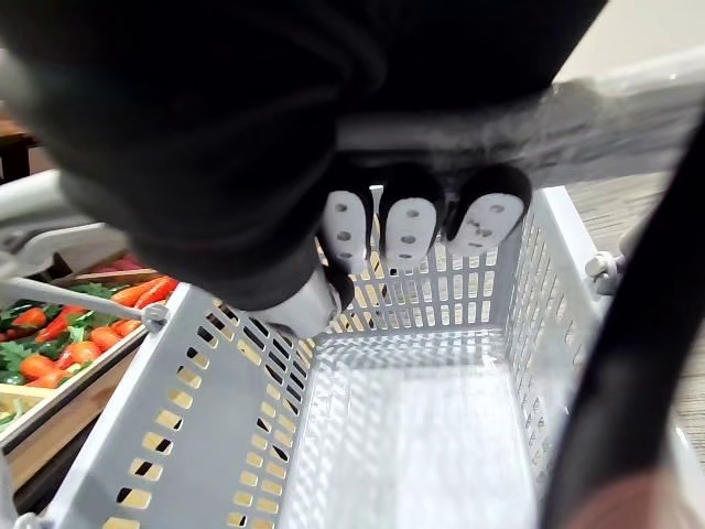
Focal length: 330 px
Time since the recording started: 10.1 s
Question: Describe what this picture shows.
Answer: A black and white gripper is over an empty grey plastic basket with slotted sides, with red and green produce in a display to the left.

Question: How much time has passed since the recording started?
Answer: 10.1 s

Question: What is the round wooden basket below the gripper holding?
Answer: Nothing; it's a rectangular grey plastic basket.

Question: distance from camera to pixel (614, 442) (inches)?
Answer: 4.4 in, roughly.

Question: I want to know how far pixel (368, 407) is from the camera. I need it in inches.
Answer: 13.3 in, roughly.

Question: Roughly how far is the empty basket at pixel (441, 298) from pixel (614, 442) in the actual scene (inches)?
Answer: Straight line: 9.8 in.

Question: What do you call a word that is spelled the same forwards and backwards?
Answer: A palindrome

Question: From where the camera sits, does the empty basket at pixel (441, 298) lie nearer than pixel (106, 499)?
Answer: No

